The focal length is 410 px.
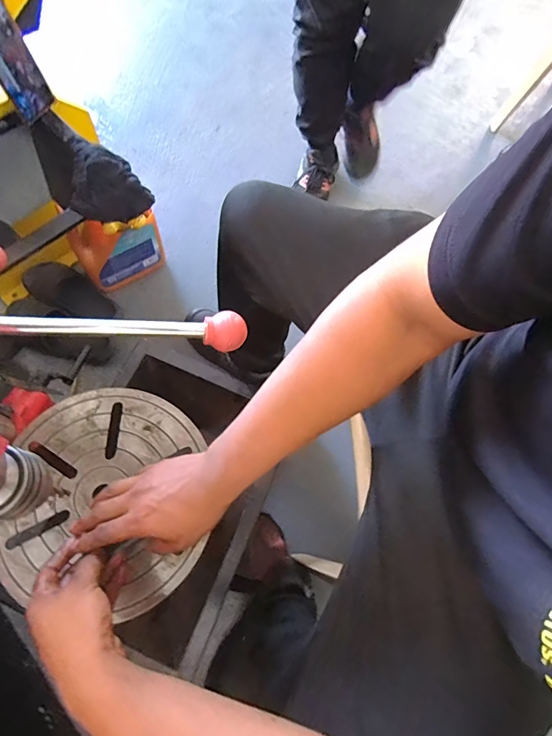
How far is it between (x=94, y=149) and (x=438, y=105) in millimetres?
1180

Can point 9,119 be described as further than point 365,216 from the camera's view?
Yes

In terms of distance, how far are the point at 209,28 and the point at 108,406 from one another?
158.2 cm

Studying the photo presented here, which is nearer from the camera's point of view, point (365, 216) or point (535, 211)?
point (535, 211)

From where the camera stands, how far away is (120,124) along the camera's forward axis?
123.2cm

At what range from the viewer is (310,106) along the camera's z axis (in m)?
1.02

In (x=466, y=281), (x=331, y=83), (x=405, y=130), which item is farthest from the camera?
(x=405, y=130)

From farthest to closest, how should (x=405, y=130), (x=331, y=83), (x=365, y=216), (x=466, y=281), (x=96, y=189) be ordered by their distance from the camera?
(x=405, y=130)
(x=331, y=83)
(x=96, y=189)
(x=365, y=216)
(x=466, y=281)

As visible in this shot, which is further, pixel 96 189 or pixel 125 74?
pixel 125 74

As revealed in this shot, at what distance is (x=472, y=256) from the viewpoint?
9.31 inches

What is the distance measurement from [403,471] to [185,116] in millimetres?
1307

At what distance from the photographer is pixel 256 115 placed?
1288 millimetres

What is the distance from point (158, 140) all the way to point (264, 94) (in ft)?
1.35

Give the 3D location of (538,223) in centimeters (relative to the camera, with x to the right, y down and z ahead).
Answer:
(12.4, -6.9, 20.0)

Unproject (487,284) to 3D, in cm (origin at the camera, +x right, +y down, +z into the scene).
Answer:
(11.8, -4.7, 23.6)

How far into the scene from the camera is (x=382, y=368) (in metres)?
0.33

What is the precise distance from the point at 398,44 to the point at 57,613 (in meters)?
1.07

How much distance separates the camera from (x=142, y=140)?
1.21 m

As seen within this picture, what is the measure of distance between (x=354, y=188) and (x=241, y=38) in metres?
0.80

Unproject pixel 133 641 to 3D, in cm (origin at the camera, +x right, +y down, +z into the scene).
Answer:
(-22.6, 43.2, 64.2)

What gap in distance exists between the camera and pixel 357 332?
0.32 metres

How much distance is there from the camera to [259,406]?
37.5 cm

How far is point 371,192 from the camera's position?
4.005 feet
